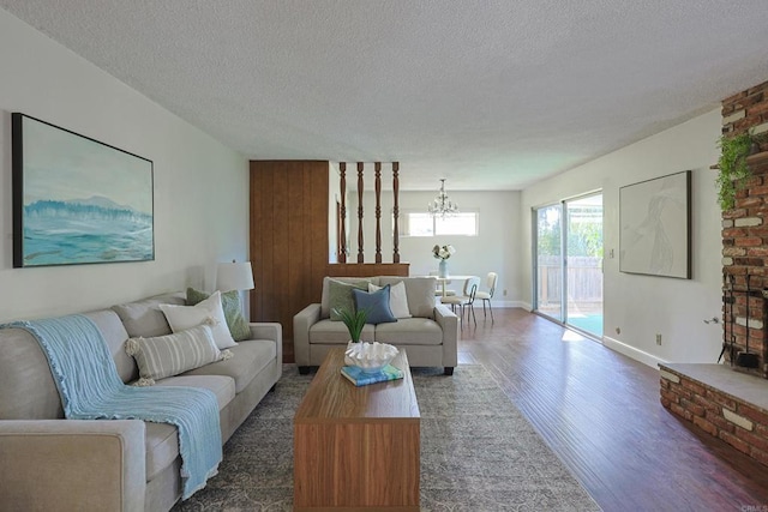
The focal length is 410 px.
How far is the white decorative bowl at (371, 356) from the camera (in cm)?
250.0
